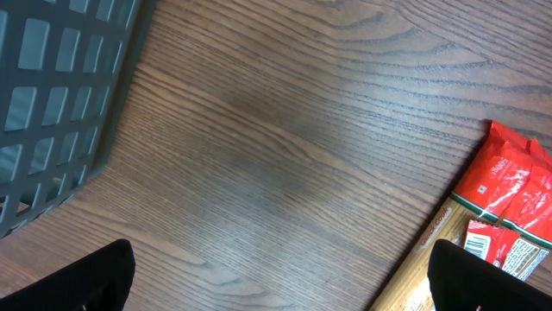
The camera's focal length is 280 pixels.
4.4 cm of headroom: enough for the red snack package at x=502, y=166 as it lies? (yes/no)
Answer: yes
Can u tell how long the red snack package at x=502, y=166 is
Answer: 6.9 cm
